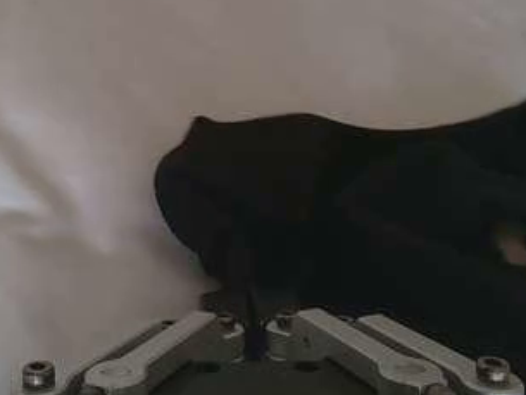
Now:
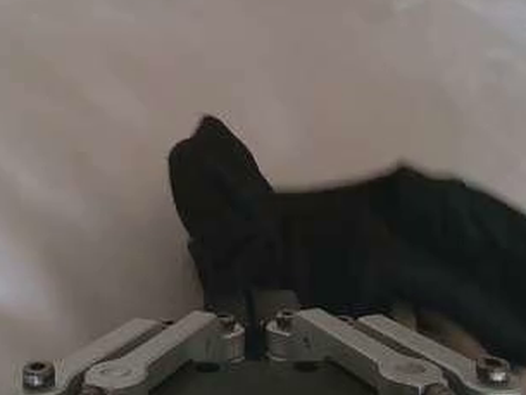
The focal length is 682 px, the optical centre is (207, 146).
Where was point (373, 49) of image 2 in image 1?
out of view
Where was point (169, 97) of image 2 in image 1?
[279, 38]
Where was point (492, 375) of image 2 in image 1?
on the gripper
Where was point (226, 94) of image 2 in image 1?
[332, 35]
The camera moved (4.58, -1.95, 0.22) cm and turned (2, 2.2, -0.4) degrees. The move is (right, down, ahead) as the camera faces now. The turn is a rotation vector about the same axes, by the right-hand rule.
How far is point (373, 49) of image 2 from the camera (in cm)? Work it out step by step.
Same point in image 1: out of view, so can't triangulate
Depth by eye ≈ 50.9 cm
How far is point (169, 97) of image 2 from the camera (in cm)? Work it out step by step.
Same point in image 1: (279, 38)
Lens distortion: small
Without the rotation = (279, 38) rotated by (-2, -2.2, 0.4) degrees = (253, 63)
Disparity in x = 253 − 169 = 84 px
Pixels from centre = 253 − 207 = 46 px
Depth = (focal length × move right − pixels from centre × move ahead) ÷ disparity = (682 × 4.58 − 46 × 0.22) ÷ 84 = (3123.56 − 10.12) ÷ 84 = 3113.44 ÷ 84 = 37.1 cm
